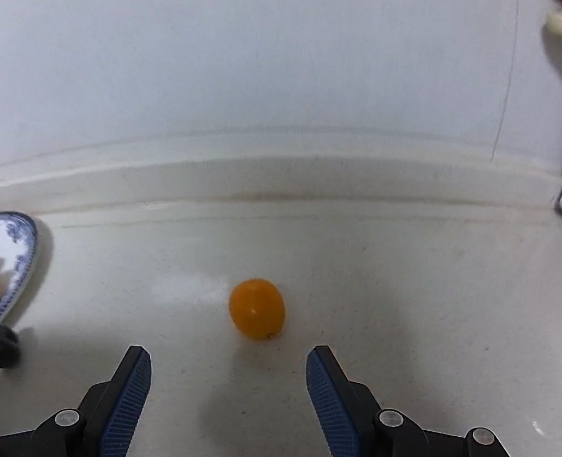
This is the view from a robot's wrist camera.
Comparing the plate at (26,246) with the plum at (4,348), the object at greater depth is the plate.
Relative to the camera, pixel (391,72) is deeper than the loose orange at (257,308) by 7.5 cm.
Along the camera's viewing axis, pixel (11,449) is 4.8 cm out.
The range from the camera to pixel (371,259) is 25.4 cm.
